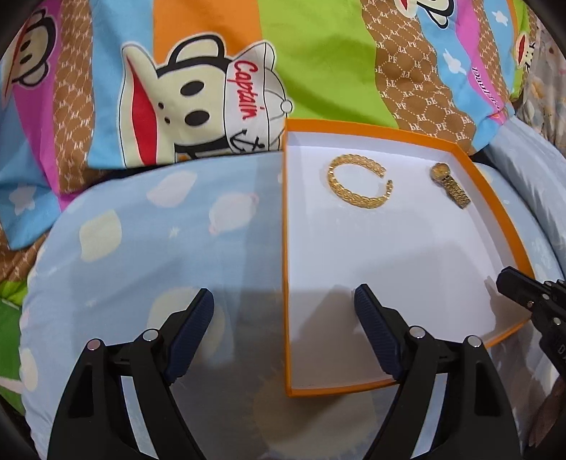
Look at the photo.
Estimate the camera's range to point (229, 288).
I'd estimate 12.2 centimetres.
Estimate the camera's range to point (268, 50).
I'd estimate 19.0 centimetres.
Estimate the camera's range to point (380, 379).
I'd estimate 8.9 centimetres.
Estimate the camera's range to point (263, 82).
I'd estimate 21.3 centimetres.
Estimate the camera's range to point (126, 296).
I'd estimate 11.3 centimetres.
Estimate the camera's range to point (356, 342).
I'd estimate 10.2 centimetres.
